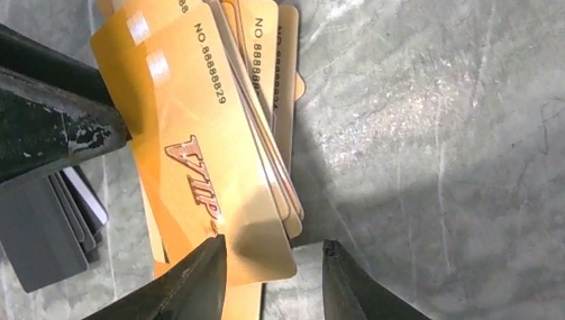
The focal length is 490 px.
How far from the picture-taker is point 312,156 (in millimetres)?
150

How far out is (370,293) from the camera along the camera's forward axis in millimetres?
96

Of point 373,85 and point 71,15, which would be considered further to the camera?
point 71,15

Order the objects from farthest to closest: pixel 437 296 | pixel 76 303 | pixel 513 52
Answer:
pixel 76 303, pixel 437 296, pixel 513 52

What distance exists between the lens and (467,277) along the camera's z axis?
0.424ft

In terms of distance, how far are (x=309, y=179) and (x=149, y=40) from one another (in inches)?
2.67

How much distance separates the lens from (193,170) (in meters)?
0.158

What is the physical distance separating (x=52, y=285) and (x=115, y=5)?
0.158 m

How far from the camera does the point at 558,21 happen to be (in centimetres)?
10.8

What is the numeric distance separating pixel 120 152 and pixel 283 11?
9.8 cm

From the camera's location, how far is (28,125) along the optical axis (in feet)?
0.511

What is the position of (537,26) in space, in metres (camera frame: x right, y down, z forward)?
(0.058, -0.030, 0.111)

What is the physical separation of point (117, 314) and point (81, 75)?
11.5cm

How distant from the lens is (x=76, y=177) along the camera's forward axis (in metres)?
0.218

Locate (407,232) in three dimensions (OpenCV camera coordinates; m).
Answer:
(0.035, 0.021, 0.137)

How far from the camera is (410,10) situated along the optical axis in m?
0.126

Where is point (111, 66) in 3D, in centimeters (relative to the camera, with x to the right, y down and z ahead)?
(-5.9, -3.2, 17.2)

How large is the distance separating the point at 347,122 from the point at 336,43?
0.023 m

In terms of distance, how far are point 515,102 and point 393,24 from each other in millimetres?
37

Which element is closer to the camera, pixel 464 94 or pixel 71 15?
pixel 464 94

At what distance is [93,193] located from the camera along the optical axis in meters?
0.217

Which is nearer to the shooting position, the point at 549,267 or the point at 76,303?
the point at 549,267

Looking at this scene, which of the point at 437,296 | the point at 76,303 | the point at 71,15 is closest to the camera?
the point at 437,296
